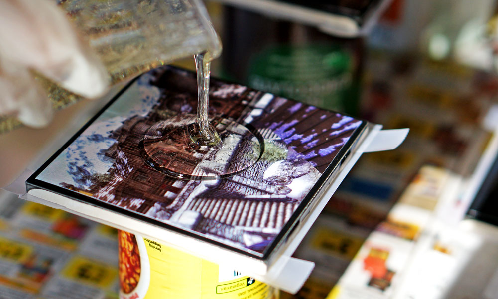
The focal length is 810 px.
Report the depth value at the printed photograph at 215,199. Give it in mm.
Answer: Maybe 364 mm.
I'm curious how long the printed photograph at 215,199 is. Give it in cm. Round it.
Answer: 14 cm or so.
